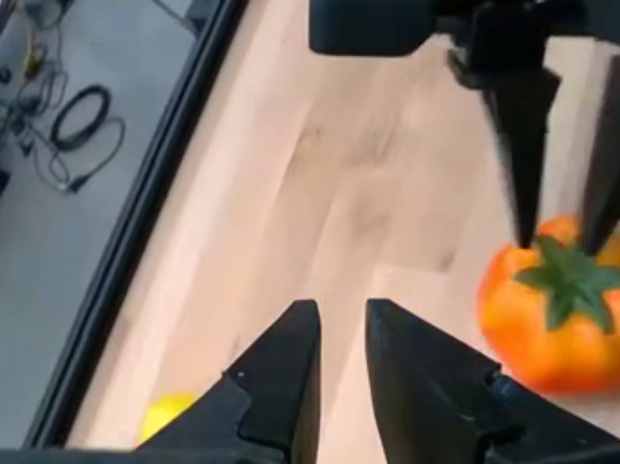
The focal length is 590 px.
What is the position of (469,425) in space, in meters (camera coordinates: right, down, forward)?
(0.017, 0.020, 0.062)

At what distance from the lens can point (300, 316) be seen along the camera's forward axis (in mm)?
97

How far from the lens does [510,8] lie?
0.595ft

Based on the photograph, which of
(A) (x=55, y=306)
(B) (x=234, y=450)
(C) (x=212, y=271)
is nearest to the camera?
(B) (x=234, y=450)

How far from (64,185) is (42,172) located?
6.95 inches

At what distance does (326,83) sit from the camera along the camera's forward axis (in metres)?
0.45

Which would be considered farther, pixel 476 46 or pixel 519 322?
pixel 519 322

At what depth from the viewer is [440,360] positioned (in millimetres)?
79

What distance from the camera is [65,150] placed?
7.126 ft

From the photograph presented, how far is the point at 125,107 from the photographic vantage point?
2082mm

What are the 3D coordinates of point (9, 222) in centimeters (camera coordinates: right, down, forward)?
(-114.8, -3.4, 217.9)

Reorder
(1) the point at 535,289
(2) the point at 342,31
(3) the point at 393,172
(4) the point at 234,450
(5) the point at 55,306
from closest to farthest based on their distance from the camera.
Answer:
(4) the point at 234,450 → (2) the point at 342,31 → (1) the point at 535,289 → (3) the point at 393,172 → (5) the point at 55,306

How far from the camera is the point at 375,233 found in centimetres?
37.4

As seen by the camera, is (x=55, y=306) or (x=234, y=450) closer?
(x=234, y=450)

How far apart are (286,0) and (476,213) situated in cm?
27.6

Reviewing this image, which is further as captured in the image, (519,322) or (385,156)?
(385,156)

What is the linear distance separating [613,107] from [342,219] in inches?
7.88

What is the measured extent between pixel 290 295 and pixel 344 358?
6.0 cm

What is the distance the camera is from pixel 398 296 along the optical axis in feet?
1.15

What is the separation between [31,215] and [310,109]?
196.9 cm

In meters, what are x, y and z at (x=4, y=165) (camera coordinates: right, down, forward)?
(-1.267, -0.277, 2.361)

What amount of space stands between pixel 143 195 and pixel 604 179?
36.1 cm

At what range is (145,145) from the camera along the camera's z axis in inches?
76.20
